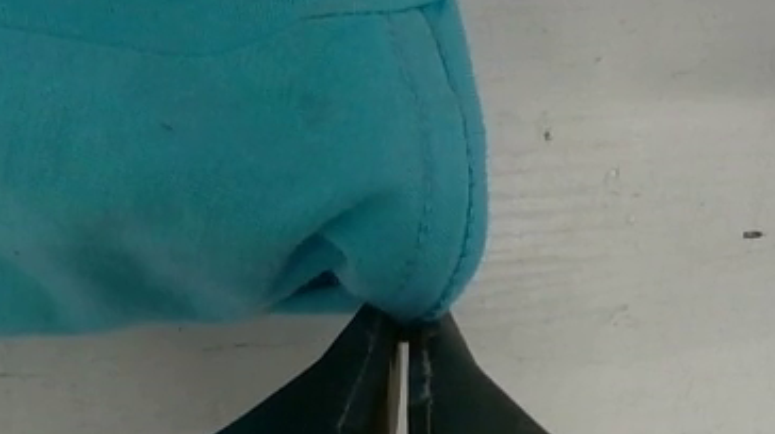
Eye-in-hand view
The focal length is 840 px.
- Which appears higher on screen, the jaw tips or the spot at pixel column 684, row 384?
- the jaw tips
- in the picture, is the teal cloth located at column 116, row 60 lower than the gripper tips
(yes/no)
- no
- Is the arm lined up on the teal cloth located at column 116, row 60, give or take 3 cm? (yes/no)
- no
